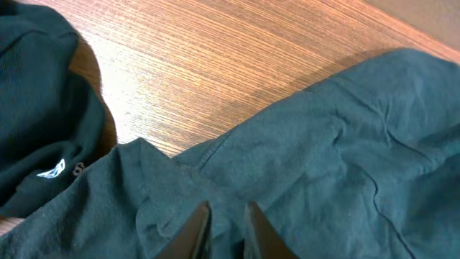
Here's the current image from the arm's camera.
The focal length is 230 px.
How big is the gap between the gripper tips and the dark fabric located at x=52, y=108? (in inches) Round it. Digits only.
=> 5
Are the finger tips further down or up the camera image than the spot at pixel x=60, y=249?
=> up
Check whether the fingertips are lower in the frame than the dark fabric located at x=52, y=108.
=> yes
